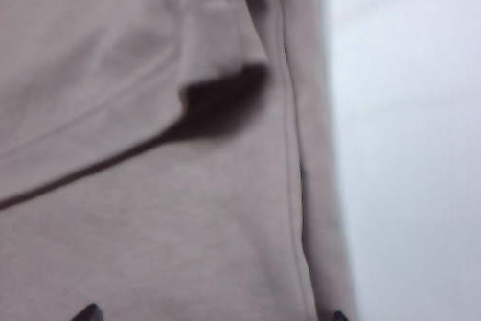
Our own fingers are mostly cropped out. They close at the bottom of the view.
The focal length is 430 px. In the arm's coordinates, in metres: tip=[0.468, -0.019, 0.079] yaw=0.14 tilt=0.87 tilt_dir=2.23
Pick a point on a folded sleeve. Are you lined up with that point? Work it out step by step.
Folded sleeve: pixel (217, 54)
Where the gripper would land if lowered vertically: (284, 298)
Error right in the image ≈ -0.015 m
Error up in the image ≈ 0.071 m
Image right, in the arm's axes = (cos(yaw), sin(yaw)) = (cos(0.14), sin(0.14)) = (0.990, 0.140)
Image up, in the arm's axes = (-sin(yaw), cos(yaw)) = (-0.140, 0.990)
Move = error right × image right + error up × image up = -0.015 × (0.990, 0.140) + 0.071 × (-0.140, 0.990) = (-0.025, 0.068) m
New position = tip + move = (0.468, -0.019) + (-0.025, 0.068) = (0.443, 0.049) m
Length of the move = √((-0.025)² + 0.068²) = 0.072 m
Lined up (within 0.02 m)? 0.072 ≥ 0.02, so no
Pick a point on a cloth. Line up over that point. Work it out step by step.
Cloth: pixel (136, 209)
Where the gripper would land if lowered vertically: (284, 298)
Error right in the image ≈ -0.061 m
Error up in the image ≈ 0.025 m
Image right, in the arm's axes = (cos(yaw), sin(yaw)) = (cos(0.14), sin(0.14)) = (0.990, 0.140)
Image up, in the arm's axes = (-sin(yaw), cos(yaw)) = (-0.140, 0.990)
Move = error right × image right + error up × image up = -0.061 × (0.990, 0.140) + 0.025 × (-0.140, 0.990) = (-0.064, 0.016) m
New position = tip + move = (0.468, -0.019) + (-0.064, 0.016) = (0.404, -0.003) m
Length of the move = √((-0.064)² + 0.016²) = 0.066 m
Already lined up (within 0.02 m)? 0.066 ≥ 0.02, so no
